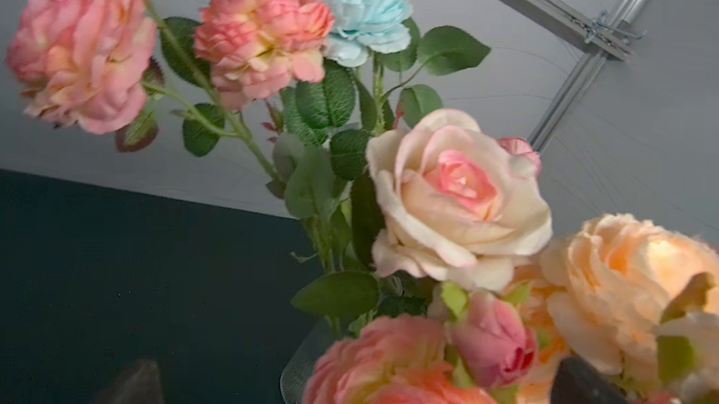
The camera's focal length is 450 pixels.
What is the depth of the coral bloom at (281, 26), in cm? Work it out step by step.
Actual size ~ 7.3 cm
Edges: (199, 56), (329, 10)
Size in the image = sqrt((329 - 199)**2 + (56 - 10)**2) = 138 px
Depth = focal length * actual size / size in the image = 450 * 7.3 / 138 = 23.8 cm
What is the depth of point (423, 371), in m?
0.164
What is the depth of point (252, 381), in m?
0.576
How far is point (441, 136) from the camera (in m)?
0.195
